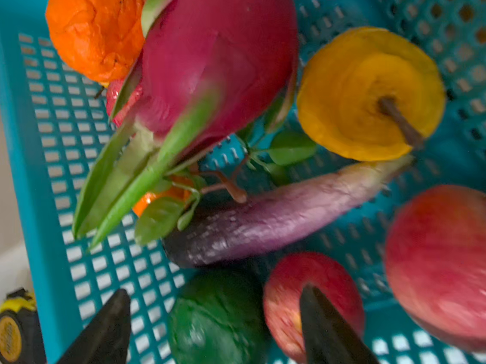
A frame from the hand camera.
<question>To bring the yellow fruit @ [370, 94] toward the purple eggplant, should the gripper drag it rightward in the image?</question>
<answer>no</answer>
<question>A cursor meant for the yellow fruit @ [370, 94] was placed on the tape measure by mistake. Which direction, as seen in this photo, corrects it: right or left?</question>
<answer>right</answer>
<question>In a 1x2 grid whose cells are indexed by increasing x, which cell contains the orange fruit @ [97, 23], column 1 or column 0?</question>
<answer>column 0</answer>
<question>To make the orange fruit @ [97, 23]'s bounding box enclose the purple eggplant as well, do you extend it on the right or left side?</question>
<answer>right</answer>
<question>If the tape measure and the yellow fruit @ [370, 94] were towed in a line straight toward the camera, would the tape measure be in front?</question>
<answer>no</answer>
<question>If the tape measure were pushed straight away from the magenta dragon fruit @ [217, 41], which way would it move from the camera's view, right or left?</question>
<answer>left</answer>
